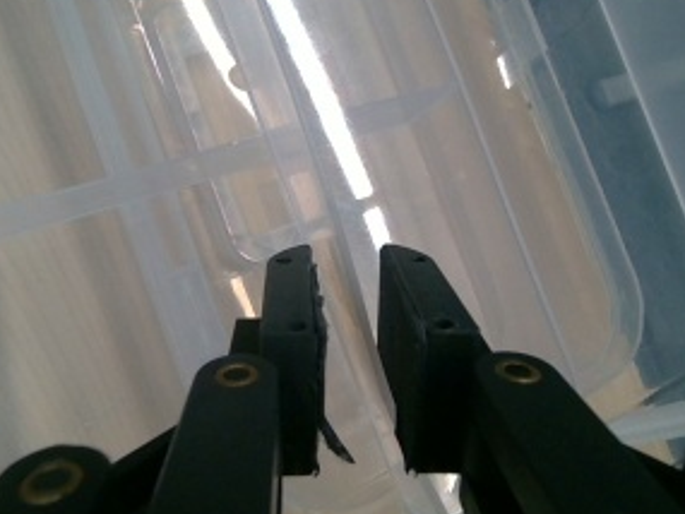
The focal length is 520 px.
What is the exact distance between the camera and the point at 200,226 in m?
0.238

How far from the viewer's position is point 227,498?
5.4 centimetres

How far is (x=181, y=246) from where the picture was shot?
0.233 meters

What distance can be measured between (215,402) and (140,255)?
0.176 metres

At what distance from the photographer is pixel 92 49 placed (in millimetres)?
244

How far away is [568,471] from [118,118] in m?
0.241

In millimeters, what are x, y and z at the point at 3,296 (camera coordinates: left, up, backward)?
(143, -17, -210)

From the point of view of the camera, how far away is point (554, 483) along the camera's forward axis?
0.056 m

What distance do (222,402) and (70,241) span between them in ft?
0.612

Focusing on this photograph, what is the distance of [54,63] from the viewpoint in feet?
0.782

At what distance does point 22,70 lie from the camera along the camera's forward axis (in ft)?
0.767

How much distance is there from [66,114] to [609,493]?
0.838ft

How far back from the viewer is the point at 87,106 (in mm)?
238

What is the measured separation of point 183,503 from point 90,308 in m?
0.188

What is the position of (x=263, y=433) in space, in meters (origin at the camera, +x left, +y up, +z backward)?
(0.010, -0.022, -0.063)

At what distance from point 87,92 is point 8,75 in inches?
1.42

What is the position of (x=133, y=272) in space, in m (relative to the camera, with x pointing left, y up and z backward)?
(0.093, -0.007, -0.225)

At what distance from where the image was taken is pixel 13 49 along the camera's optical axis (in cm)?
23.4
